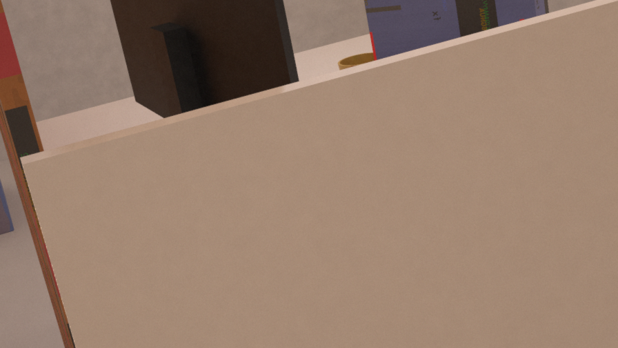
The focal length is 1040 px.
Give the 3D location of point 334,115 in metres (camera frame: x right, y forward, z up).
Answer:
(0.019, 0.757, 0.042)

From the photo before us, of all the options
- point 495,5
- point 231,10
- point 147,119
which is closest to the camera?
point 231,10

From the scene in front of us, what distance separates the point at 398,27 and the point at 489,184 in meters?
0.414

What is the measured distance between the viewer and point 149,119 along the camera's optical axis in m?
1.947

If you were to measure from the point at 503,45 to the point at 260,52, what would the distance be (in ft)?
0.823

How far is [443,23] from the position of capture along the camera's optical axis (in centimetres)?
116.2

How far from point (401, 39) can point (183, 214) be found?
52.8 cm

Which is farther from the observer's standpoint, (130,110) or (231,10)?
(130,110)

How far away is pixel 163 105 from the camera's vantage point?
4.405 feet

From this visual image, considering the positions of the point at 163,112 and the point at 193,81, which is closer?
the point at 193,81

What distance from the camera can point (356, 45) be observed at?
2210 mm

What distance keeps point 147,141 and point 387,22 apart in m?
0.540

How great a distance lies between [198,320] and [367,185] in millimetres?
159

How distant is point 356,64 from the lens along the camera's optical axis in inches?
63.67

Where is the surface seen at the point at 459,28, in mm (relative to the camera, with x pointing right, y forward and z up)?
(166, 1156, 161)

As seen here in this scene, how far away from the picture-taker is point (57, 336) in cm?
266.3

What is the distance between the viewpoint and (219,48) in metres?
1.056

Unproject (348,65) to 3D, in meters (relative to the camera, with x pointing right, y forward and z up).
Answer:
(0.059, 1.557, 0.161)

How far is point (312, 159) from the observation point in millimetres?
759

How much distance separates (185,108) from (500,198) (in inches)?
17.94

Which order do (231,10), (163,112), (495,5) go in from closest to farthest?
(231,10)
(495,5)
(163,112)

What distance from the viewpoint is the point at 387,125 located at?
77.3 centimetres

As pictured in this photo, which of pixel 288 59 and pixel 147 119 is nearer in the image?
pixel 288 59
